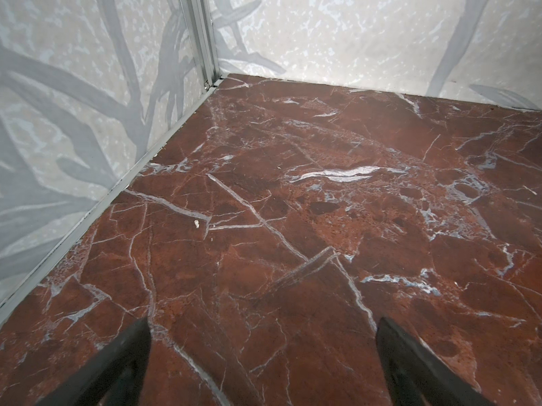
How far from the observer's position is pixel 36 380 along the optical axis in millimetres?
142

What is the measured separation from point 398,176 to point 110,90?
0.355m

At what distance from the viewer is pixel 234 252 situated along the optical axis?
0.195m

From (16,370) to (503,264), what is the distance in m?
0.358

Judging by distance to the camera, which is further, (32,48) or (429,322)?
(32,48)

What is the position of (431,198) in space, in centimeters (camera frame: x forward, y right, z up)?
(22.7, 15.5, 0.4)

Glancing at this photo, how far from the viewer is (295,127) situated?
0.993 ft

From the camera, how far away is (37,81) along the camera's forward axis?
0.694ft

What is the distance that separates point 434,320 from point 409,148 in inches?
7.11

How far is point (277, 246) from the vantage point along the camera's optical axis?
0.650ft

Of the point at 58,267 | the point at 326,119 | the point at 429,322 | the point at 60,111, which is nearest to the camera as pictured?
the point at 429,322

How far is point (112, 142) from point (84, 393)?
12.20 inches

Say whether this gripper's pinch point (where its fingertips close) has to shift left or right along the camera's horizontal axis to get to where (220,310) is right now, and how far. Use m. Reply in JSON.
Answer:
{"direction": "left", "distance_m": 0.034}

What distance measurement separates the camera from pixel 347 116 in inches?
12.41

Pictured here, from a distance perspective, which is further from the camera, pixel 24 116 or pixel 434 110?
pixel 434 110

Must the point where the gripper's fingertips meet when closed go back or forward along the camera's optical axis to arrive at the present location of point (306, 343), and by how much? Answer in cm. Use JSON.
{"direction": "forward", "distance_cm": 6.0}

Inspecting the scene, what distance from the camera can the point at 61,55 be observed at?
0.226 m

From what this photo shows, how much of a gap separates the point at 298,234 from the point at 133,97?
11.55 inches

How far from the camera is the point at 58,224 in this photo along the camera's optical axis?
0.251 meters

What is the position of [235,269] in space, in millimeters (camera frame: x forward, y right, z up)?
(185, -29, -51)

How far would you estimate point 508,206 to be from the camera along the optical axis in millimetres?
220

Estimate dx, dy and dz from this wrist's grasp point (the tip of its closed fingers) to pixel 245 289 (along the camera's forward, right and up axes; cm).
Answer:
(8.2, -1.6, -1.2)

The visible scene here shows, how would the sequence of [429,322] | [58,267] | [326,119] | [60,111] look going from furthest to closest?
1. [326,119]
2. [60,111]
3. [58,267]
4. [429,322]

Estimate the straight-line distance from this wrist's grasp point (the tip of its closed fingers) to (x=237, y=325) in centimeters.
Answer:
7.6

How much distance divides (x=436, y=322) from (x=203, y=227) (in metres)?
0.192

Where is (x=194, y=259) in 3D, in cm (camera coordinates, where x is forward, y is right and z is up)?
(19.1, -6.5, -4.5)

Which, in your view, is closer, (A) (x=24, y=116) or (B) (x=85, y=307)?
(B) (x=85, y=307)
